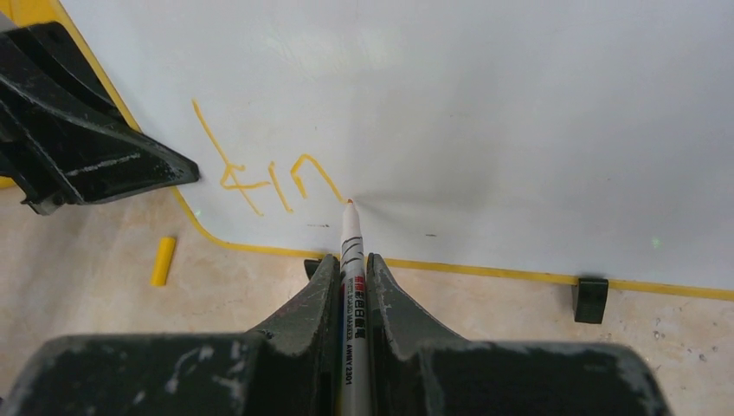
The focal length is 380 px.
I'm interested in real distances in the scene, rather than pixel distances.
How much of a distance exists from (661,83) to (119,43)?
23.6 cm

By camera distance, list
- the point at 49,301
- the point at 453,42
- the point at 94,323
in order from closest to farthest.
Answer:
1. the point at 453,42
2. the point at 94,323
3. the point at 49,301

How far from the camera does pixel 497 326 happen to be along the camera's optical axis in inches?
9.00

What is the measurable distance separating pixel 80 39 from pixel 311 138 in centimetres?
13.2

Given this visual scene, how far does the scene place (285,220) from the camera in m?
0.236

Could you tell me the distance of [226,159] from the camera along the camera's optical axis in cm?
21.7

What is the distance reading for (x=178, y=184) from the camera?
236mm

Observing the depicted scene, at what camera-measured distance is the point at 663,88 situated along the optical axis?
126mm

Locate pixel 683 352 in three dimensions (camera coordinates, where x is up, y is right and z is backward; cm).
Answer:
(-7.5, 16.8, -19.7)

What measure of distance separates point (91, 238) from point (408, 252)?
32.7 cm

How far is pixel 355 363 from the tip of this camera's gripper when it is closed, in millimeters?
62

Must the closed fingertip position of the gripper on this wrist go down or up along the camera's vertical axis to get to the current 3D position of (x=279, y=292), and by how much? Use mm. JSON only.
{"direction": "down", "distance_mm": 41}

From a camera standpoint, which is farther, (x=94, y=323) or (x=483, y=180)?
(x=94, y=323)

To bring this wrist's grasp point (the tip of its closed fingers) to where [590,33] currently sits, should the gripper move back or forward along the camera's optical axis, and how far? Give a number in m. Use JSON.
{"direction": "back", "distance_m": 0.026}

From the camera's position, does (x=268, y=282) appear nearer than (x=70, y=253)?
Yes

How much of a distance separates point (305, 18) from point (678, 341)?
9.70 inches

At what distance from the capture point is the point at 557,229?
0.580 ft

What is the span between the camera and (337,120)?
176mm

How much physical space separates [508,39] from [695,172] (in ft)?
0.289

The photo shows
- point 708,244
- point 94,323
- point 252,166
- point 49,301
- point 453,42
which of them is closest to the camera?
point 453,42

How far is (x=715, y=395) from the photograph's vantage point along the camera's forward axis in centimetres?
18.9

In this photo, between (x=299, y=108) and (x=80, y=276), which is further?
(x=80, y=276)

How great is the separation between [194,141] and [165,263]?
0.151m

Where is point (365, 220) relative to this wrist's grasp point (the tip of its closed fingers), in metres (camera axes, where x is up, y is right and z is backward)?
(0.015, 0.003, -0.065)

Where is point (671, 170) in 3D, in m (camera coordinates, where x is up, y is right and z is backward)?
(0.015, 0.117, -0.143)

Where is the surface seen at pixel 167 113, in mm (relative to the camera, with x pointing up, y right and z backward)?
(54, -112, -208)

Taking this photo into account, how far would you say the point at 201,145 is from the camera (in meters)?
0.216
